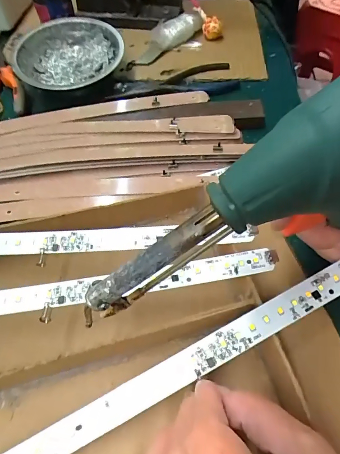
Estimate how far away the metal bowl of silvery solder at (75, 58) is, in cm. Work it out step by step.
Endpoints: (13, 53), (124, 53)
Physical span: about 12.9 cm
Span in the image = 124 - 13 = 111 px
Focal length: about 320 px
Distance from the camera = focal length * physical span / span in the image = 320 * 12.9 / 111 = 37.2 cm
